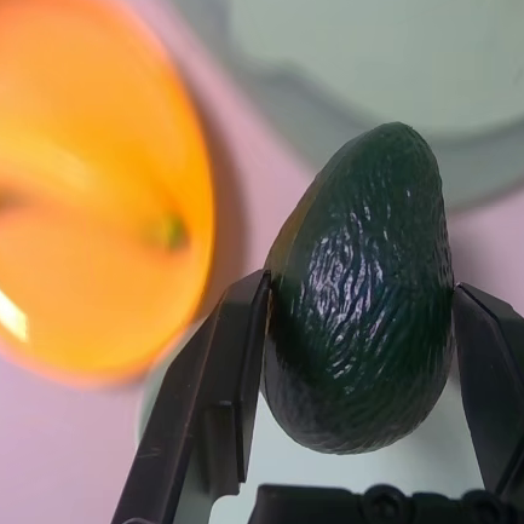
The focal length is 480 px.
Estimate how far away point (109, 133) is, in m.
0.247
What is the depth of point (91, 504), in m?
0.325
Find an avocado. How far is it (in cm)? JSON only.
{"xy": [360, 349], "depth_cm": 11.1}
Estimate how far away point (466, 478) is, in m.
0.221
